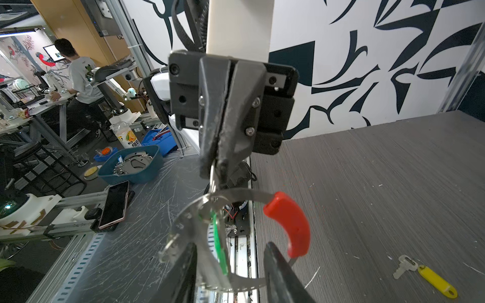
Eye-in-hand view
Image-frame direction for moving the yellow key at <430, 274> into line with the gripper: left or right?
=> left
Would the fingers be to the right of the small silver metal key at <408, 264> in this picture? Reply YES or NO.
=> NO
